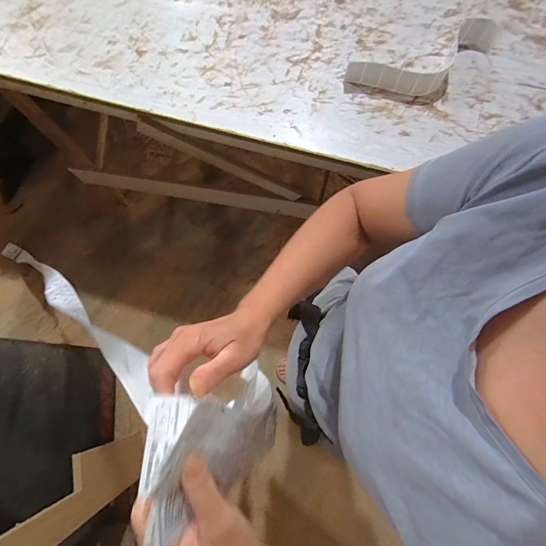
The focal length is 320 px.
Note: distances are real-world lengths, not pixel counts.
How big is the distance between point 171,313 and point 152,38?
3.740 feet

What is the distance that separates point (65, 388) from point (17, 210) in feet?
3.462

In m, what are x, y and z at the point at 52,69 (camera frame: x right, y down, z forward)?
(-0.566, -0.523, 0.792)

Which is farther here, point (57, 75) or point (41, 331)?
point (41, 331)

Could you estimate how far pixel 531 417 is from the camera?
0.191m

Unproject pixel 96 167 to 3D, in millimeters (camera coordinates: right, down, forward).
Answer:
(-731, -439, 1287)

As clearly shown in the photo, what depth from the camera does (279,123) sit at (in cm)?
76.2

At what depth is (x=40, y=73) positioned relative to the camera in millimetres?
788

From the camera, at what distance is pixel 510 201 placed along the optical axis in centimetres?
20.7

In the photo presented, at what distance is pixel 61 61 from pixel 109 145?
0.779 meters

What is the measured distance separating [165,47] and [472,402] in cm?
99.6

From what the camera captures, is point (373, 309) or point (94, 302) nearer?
point (373, 309)

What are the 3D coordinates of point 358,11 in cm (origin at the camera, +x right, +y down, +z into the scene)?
(22.4, -69.0, 83.5)

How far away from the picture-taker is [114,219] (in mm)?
1517

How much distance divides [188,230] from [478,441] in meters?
1.501

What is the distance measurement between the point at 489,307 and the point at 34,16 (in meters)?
1.243

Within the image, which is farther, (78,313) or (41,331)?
(41,331)

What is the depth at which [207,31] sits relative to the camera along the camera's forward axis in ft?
2.728

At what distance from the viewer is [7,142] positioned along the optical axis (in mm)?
1335

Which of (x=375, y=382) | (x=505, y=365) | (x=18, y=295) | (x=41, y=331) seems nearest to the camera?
(x=505, y=365)

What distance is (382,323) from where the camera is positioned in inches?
10.78

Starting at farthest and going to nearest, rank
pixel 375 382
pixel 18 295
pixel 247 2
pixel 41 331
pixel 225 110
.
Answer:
pixel 18 295
pixel 41 331
pixel 247 2
pixel 225 110
pixel 375 382

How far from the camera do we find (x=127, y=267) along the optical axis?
1548 millimetres
